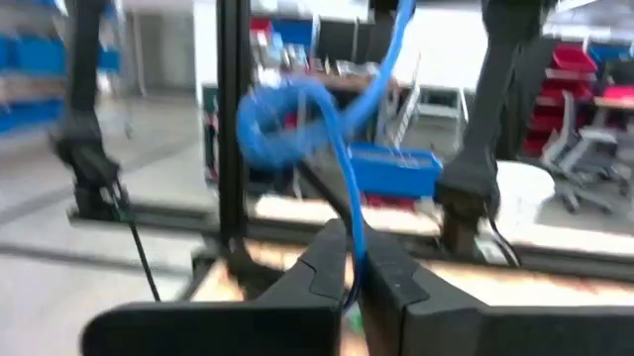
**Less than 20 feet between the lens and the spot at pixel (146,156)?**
Yep.

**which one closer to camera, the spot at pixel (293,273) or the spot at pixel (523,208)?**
The spot at pixel (293,273).

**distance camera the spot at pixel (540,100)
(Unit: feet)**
12.3 feet.

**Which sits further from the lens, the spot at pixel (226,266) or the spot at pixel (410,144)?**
The spot at pixel (410,144).

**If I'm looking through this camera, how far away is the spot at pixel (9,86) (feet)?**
10.2 feet.

